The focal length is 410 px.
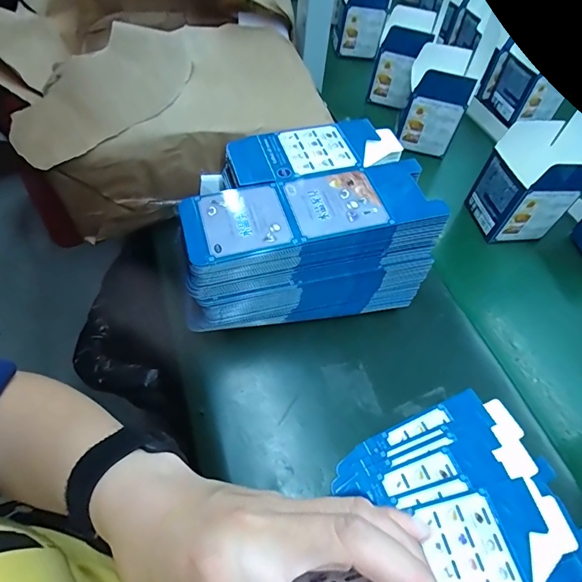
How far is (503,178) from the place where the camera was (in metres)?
0.503

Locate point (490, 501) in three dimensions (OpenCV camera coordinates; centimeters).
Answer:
(16.7, 17.6, 34.3)

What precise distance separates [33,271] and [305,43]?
3.730 ft

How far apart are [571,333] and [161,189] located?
550mm

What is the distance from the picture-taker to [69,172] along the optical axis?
1.373 ft

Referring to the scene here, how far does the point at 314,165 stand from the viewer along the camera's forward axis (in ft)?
1.341

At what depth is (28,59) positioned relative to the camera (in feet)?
2.127

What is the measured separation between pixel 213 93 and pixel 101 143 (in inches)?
6.33

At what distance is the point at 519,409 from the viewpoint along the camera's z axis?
0.405 meters

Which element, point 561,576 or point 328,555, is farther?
point 561,576

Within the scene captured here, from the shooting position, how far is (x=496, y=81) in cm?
69.4

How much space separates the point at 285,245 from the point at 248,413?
0.533 feet

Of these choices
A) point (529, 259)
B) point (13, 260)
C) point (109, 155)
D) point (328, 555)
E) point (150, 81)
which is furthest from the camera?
point (13, 260)

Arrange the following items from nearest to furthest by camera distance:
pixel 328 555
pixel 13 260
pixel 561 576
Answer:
pixel 328 555, pixel 561 576, pixel 13 260

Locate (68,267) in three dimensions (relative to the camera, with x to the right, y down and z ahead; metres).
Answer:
(-0.722, -0.076, 1.336)

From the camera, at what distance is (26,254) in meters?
1.289

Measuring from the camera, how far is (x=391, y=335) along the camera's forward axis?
1.477 feet

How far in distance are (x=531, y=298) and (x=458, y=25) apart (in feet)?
1.739

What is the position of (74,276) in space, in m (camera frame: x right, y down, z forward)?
(-0.712, -0.046, 1.348)

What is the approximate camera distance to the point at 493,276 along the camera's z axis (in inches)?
23.11

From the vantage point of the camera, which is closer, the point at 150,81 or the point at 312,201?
the point at 312,201

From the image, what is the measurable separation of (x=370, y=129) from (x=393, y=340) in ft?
0.756

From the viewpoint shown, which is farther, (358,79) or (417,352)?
(358,79)
